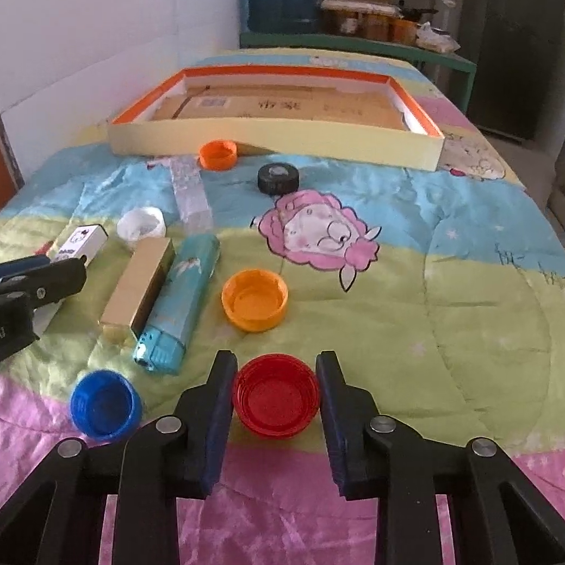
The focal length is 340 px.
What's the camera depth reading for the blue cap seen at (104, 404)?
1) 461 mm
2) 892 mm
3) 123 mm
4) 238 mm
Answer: 3) 123 mm
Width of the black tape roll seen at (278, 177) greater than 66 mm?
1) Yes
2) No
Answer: 2) No
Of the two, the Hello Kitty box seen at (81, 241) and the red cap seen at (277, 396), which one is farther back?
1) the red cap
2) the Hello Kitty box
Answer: 2) the Hello Kitty box
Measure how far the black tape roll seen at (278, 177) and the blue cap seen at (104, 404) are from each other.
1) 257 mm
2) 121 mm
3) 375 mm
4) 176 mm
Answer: 4) 176 mm
